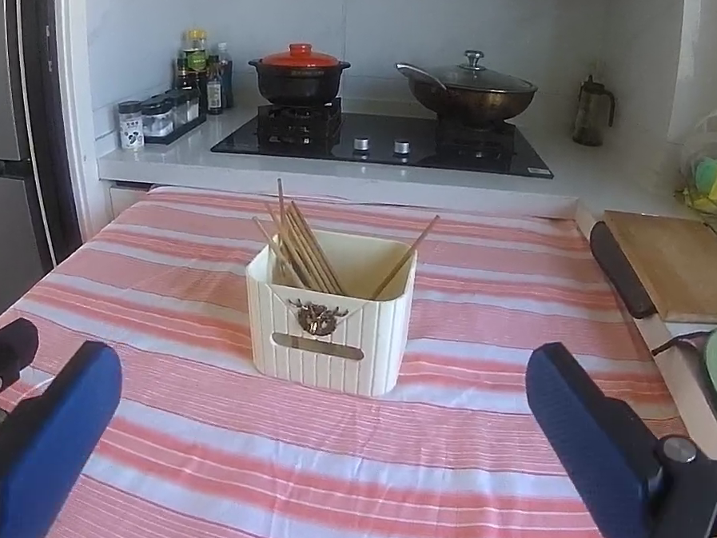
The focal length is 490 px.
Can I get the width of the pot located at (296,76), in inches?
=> 7.9 in.
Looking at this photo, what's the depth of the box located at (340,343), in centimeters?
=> 46.6 cm.
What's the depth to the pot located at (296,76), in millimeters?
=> 1127 mm.
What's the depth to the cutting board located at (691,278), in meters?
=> 0.536 m.
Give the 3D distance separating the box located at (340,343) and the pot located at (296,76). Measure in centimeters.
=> 79.0 cm.
